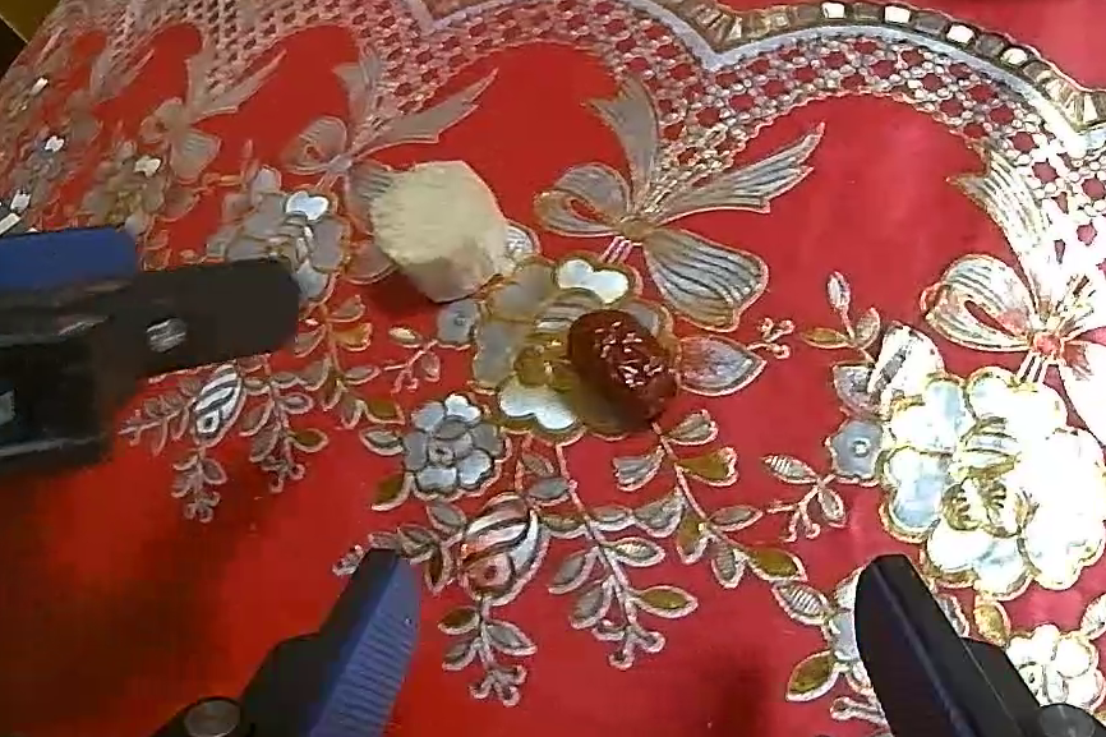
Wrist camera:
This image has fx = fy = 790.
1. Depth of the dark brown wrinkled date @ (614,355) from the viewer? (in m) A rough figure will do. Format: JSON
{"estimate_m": 0.17}
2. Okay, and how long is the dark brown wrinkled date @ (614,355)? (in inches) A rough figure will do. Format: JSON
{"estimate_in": 1}
